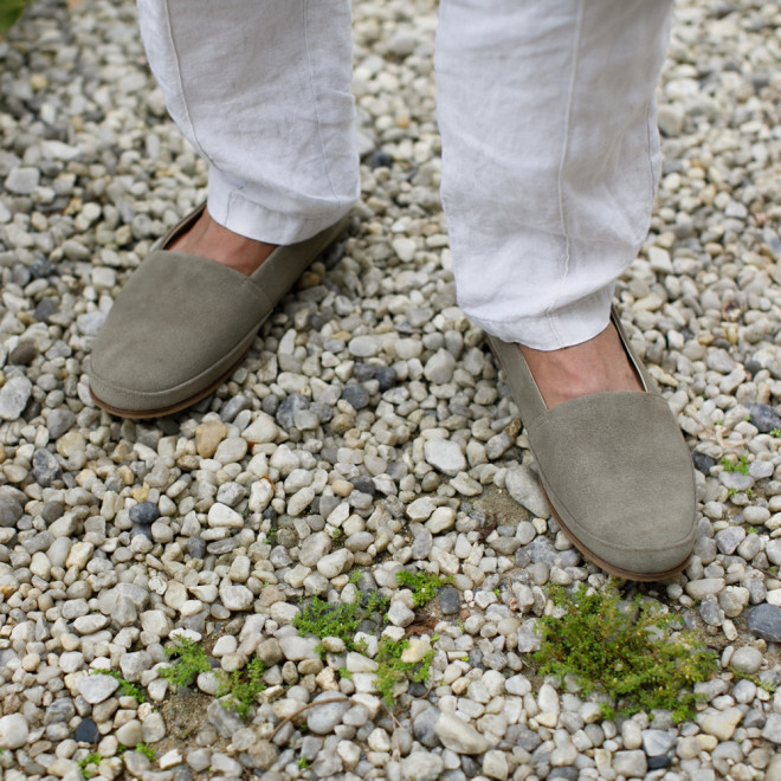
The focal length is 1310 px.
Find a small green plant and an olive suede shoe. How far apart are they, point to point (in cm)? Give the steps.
Small green plant: at (623, 652), depth ≈ 78.5 cm
Olive suede shoe: at (612, 471), depth ≈ 83.0 cm
Offset across the image ≈ 10.6 cm
Depth offset = 83.0 - 78.5 = 4.5 cm
Straight-line distance = sqrt(offset across the image^2 + depth offset^2) = sqrt(10.6^2 + 4.5^2) = 11.5 cm
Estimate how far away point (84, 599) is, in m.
0.833
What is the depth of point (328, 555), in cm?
84.8
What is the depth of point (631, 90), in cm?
73.8
